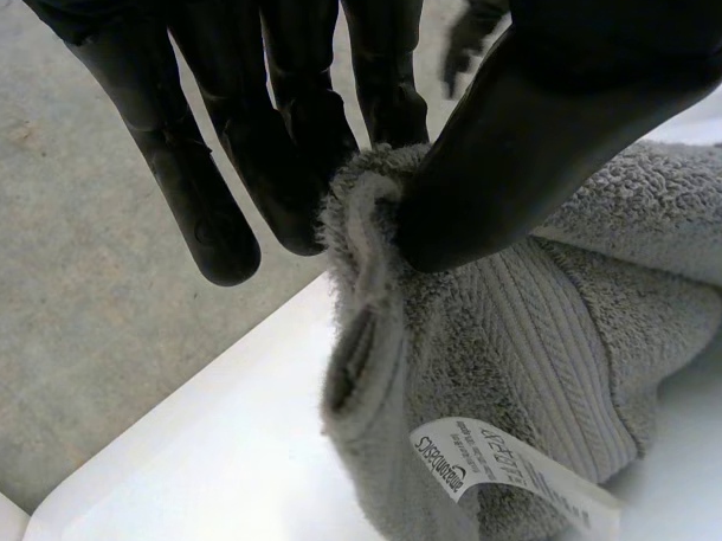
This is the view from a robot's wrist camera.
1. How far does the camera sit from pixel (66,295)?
64.7 cm.
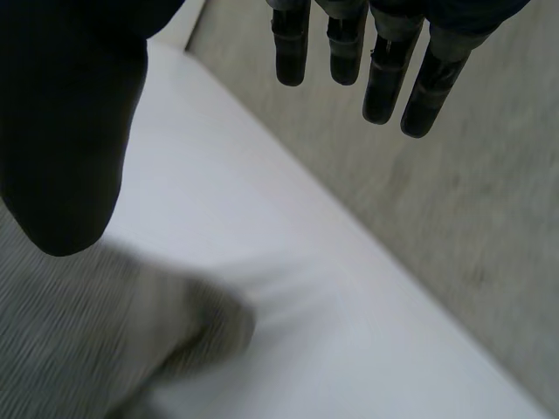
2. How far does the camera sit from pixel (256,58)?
70.5 cm.
